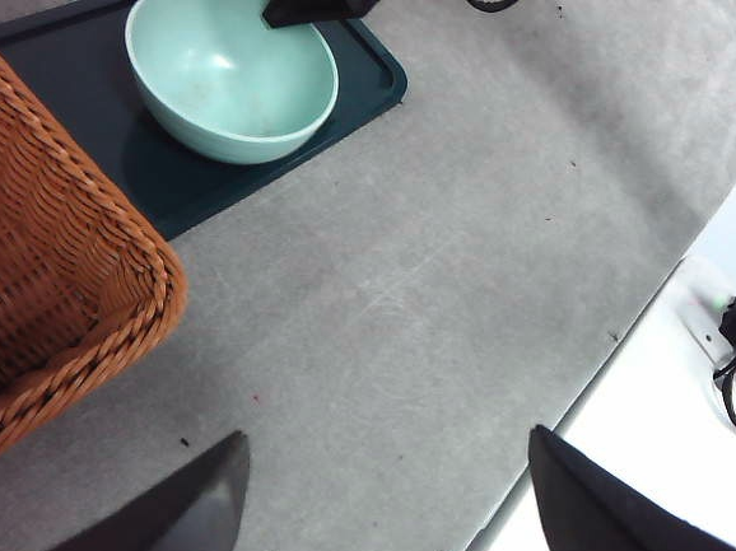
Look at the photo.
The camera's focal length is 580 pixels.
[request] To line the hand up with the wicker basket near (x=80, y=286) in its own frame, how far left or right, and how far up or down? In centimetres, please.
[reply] left 16.0; down 2.4
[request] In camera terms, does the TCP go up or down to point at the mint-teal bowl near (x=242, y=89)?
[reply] up
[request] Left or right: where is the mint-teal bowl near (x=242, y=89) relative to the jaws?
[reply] left
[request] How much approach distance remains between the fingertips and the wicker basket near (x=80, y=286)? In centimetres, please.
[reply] 17.7
